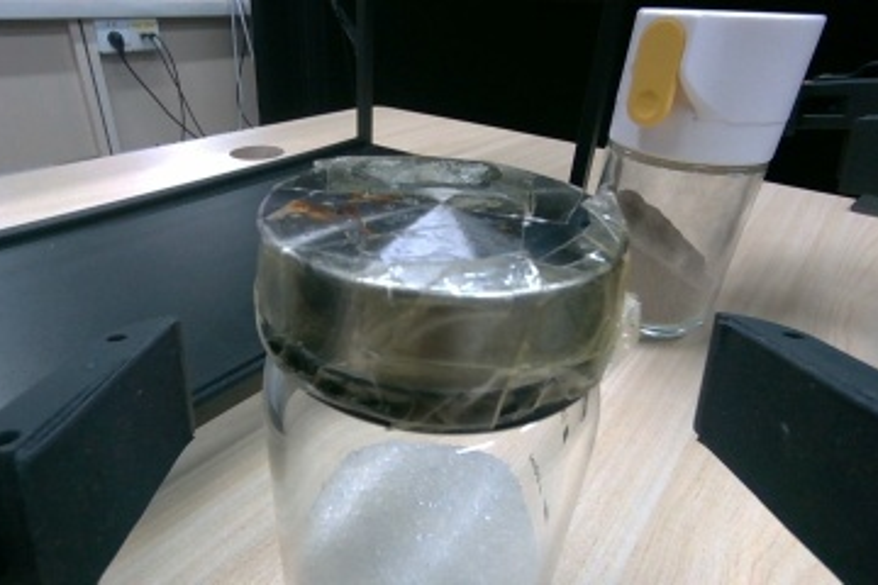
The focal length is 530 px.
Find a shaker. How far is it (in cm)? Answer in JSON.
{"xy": [693, 157], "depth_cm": 19.0}
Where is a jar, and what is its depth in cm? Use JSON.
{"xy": [432, 366], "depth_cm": 6.2}
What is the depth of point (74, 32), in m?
1.36
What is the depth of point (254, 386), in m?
0.20
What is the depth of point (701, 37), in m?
0.17
